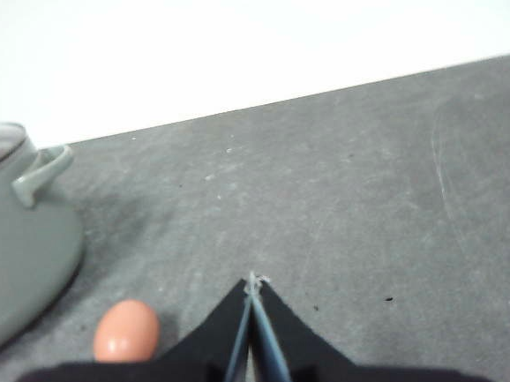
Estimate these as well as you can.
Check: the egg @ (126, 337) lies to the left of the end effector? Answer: Yes
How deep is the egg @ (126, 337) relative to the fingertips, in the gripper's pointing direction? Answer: Approximately 10.4 centimetres.
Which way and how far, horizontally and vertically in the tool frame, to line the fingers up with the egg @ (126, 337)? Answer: Left 8.6 centimetres, down 10.4 centimetres.
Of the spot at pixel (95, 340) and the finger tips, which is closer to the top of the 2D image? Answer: The finger tips.
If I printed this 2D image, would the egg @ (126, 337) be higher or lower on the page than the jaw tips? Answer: Lower.
